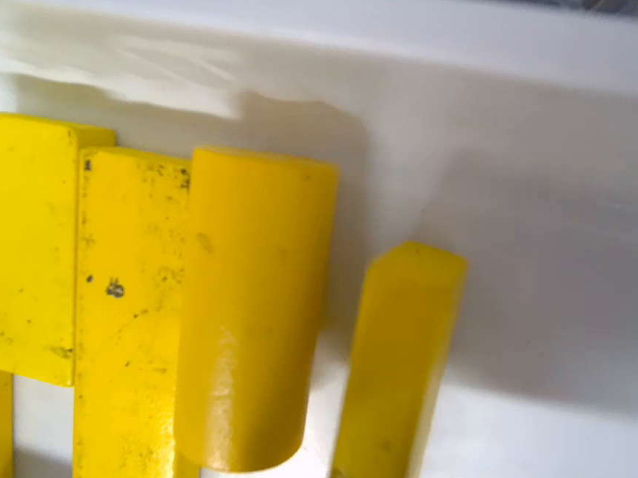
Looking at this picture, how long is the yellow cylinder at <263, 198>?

2.4 in.

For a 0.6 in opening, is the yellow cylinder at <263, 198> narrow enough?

No.

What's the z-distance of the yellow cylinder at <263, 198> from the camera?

3.6 in.

